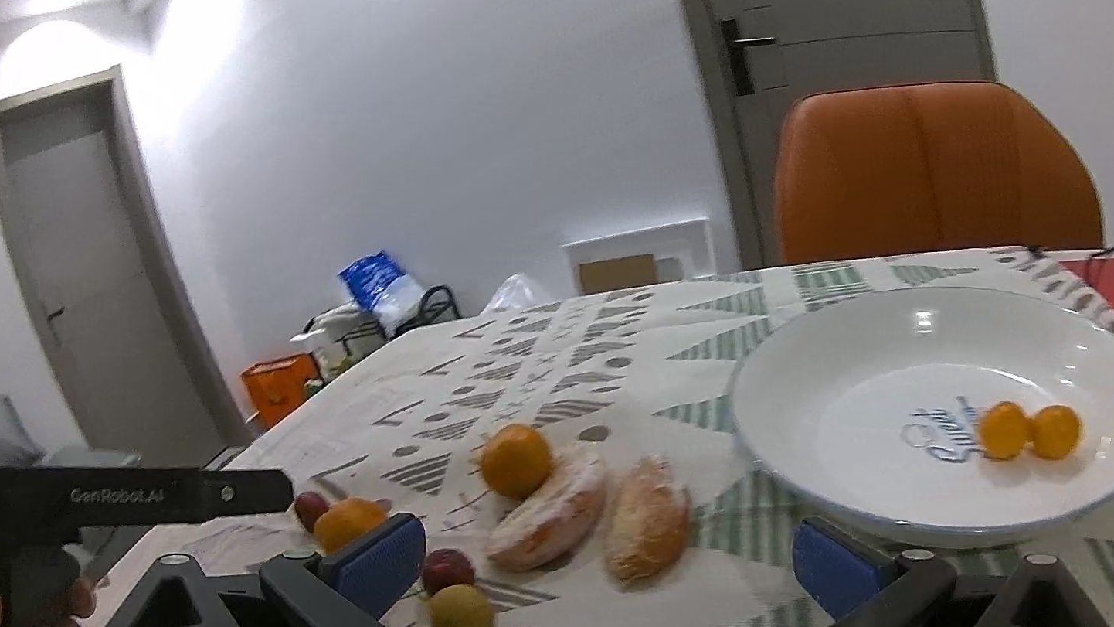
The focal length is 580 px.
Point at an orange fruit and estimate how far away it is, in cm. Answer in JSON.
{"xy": [518, 461], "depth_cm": 28.3}
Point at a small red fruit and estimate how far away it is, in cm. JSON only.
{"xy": [445, 566], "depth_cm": 23.0}
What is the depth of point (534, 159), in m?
1.714
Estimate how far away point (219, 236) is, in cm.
218.2
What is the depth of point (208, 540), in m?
0.319
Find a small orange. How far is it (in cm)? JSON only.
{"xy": [1003, 426], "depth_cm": 20.3}
